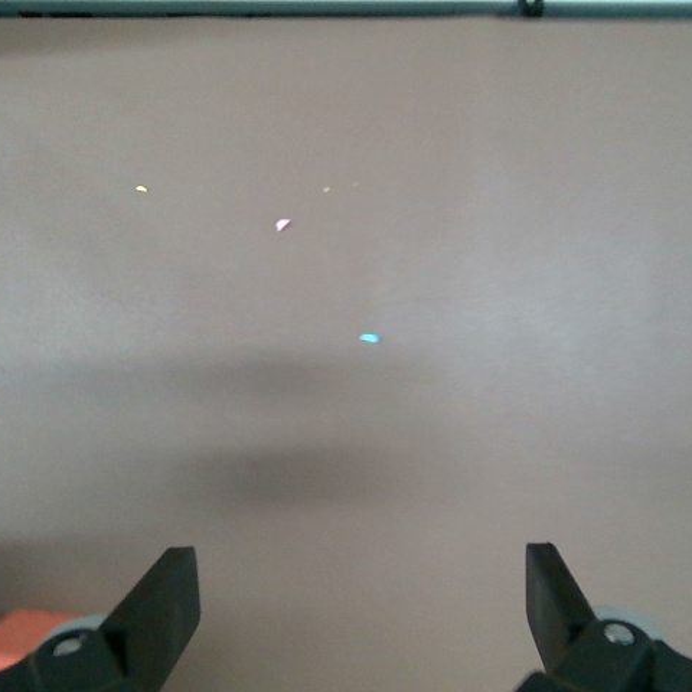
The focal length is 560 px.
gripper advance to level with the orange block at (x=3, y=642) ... 20 cm.
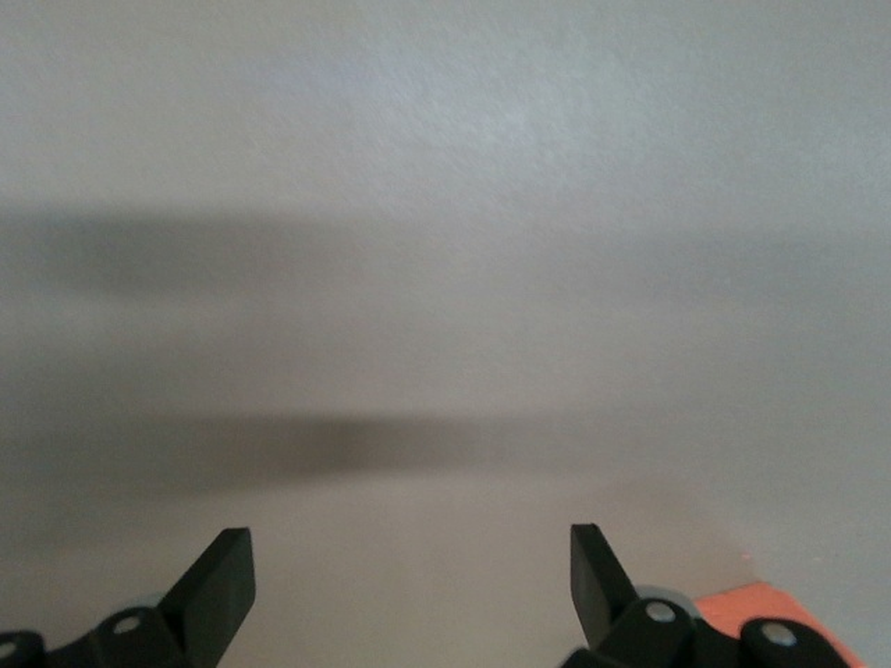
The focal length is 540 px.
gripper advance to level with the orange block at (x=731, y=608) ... 12 cm.
